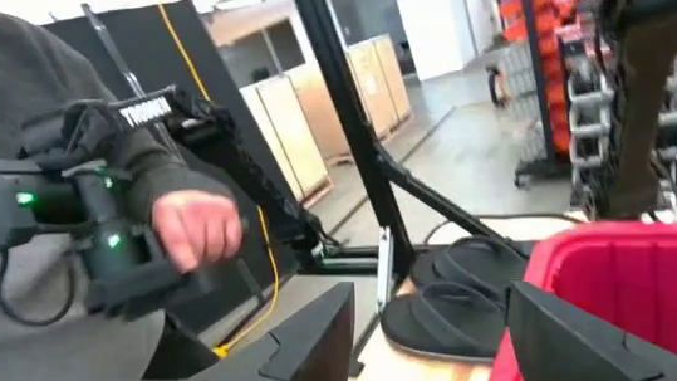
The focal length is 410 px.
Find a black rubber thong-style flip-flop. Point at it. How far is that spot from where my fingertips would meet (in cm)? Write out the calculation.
Where the fingertips would meet: at (430, 297), depth: about 10.9 cm
Black rubber thong-style flip-flop: at (444, 322), depth: about 57.9 cm
Ahead = object depth - fingertip depth = 57.9 - 10.9 = 47.0 cm
Right of the fingertips: about 6.5 cm
Down from the fingertips: about 11.6 cm
Total distance = sqrt(ahead^2 + right^2 + down^2) = sqrt(47.0^2 + 6.5^2 + 11.6^2) = 48.8 cm
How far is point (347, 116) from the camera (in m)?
0.633
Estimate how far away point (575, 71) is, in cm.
205.6
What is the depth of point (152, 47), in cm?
208.8
